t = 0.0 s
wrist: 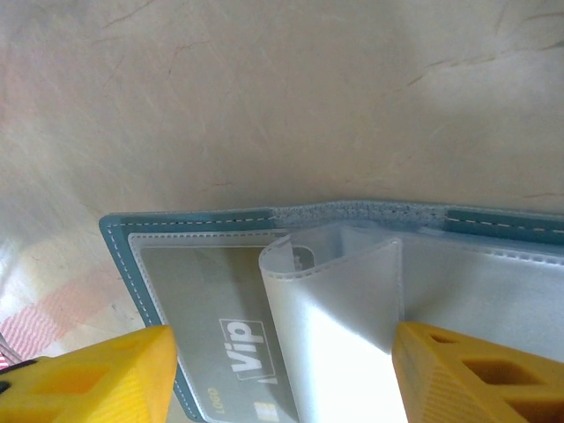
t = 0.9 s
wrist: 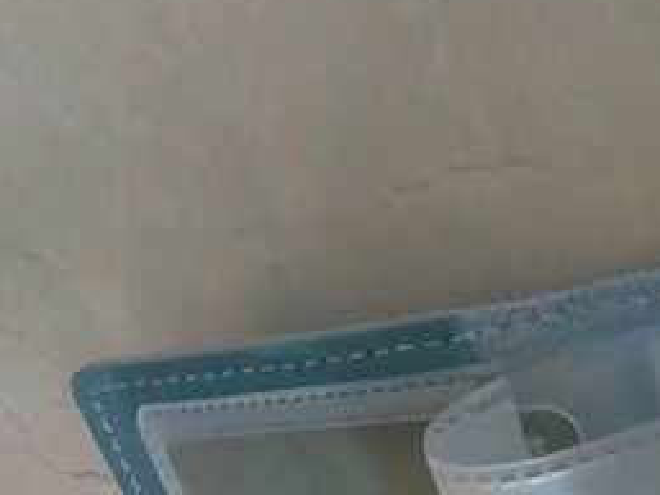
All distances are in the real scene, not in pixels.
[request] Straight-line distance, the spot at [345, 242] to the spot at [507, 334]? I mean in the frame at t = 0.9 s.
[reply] ~2.9 centimetres
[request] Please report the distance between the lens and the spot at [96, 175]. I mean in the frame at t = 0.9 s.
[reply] ~14.3 centimetres
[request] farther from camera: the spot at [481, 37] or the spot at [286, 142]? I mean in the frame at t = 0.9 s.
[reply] the spot at [286, 142]
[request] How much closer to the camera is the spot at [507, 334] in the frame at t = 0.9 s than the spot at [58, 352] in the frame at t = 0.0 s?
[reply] 22.9 centimetres
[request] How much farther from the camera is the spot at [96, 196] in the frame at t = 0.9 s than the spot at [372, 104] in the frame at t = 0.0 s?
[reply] 6.7 centimetres
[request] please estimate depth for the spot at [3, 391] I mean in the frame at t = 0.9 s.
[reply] ~18.3 centimetres
